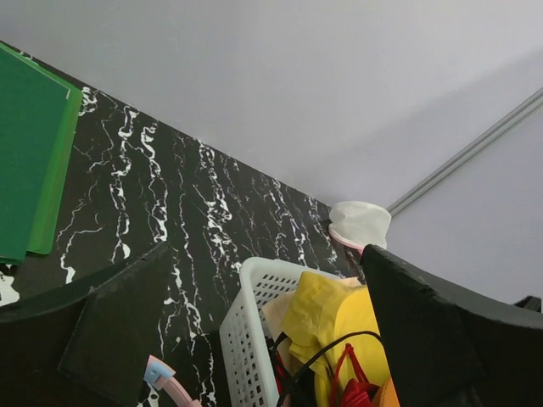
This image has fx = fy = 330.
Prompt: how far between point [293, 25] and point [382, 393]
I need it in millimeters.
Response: Roughly 572 mm.

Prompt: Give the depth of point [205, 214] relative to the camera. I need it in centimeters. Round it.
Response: Somewhere near 56 cm.

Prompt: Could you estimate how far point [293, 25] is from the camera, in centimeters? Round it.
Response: It's roughly 58 cm from the lens.

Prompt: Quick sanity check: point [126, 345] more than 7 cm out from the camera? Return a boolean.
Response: True

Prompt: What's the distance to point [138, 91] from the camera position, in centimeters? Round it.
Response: The depth is 60 cm.

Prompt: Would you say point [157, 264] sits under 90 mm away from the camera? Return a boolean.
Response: False

